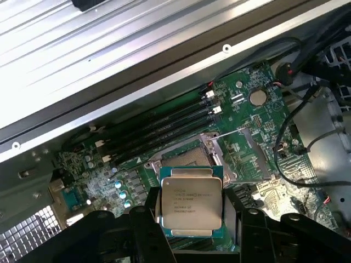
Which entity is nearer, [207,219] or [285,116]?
[207,219]

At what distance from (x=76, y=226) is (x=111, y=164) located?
17.9 cm

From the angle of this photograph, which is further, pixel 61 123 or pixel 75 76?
pixel 75 76

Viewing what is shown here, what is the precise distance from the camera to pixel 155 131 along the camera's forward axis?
0.277 m

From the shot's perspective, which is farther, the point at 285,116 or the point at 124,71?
the point at 285,116

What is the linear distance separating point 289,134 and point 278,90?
58 mm

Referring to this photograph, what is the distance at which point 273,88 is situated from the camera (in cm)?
27.0

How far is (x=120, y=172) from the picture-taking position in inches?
11.15

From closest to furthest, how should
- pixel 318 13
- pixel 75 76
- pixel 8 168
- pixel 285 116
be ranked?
pixel 318 13 < pixel 8 168 < pixel 285 116 < pixel 75 76

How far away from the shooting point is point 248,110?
0.893ft

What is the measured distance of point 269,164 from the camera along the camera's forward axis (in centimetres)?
27.4

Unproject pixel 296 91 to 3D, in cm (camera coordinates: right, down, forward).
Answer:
(16.0, -5.6, 28.5)

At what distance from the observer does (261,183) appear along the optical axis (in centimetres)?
27.5

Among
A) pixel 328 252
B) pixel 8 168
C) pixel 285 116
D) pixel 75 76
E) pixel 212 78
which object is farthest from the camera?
pixel 75 76

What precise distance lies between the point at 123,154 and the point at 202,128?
10.7 centimetres

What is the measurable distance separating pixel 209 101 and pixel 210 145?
5.5 cm

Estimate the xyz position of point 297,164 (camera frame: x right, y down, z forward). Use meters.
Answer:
(0.156, 0.039, 0.272)

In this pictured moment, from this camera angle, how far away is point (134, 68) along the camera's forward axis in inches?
4.82

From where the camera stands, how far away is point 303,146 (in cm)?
27.1

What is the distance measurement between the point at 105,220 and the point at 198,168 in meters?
0.068

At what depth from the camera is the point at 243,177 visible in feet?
0.907

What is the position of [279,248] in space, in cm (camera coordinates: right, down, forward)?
(4.5, 4.9, 9.2)

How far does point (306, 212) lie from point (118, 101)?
0.892ft
